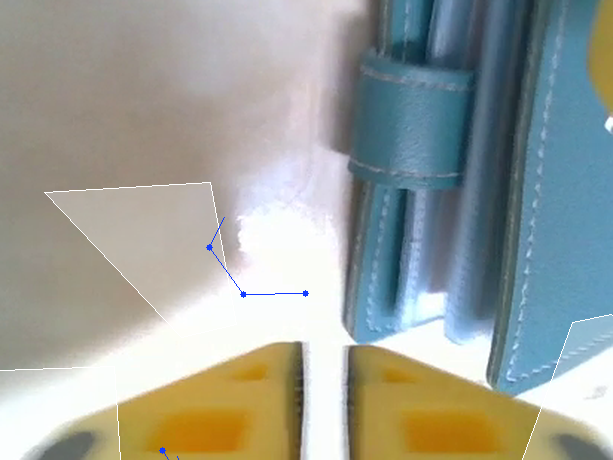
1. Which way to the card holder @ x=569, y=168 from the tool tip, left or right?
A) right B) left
A
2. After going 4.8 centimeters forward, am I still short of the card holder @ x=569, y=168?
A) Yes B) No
B
